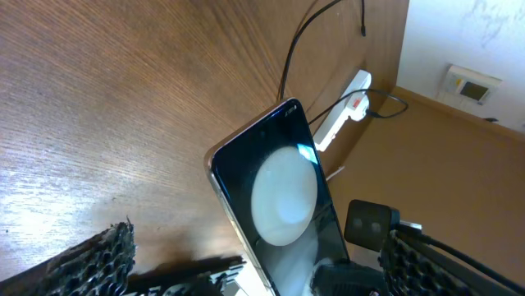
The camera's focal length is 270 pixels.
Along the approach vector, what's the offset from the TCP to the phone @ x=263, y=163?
4.9 centimetres.

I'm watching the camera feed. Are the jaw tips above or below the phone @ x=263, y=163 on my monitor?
Below.

